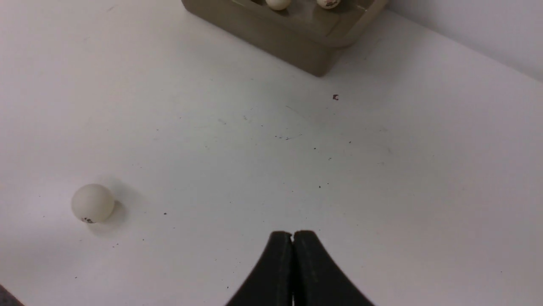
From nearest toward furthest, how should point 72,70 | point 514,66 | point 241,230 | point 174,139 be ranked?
point 241,230 → point 174,139 → point 72,70 → point 514,66

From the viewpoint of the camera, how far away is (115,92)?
1.659ft

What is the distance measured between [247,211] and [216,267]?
7.0 centimetres

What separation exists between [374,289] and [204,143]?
0.849 ft

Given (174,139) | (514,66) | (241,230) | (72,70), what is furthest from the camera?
(514,66)

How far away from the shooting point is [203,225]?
428 mm

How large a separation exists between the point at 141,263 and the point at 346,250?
0.721ft

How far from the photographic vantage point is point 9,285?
0.385 meters

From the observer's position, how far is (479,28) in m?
0.571

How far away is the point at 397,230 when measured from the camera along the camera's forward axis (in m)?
0.440

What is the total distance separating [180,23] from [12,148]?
0.919 feet

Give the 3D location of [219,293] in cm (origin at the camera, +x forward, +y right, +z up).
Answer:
(39.4, -6.1, -13.6)

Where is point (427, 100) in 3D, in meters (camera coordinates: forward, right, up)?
(0.536, 0.205, 0.082)

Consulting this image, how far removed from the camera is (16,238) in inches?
16.01

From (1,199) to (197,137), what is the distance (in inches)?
8.80

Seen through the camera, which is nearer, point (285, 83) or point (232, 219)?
point (232, 219)

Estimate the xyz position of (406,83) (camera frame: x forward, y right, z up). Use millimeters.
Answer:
(548, 180, 108)

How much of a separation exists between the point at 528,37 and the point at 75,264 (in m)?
0.641

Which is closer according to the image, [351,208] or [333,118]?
[351,208]

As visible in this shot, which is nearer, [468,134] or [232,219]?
[232,219]

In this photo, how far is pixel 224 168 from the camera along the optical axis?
46.3 centimetres

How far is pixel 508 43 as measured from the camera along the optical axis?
0.564 m

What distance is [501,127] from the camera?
20.54 inches
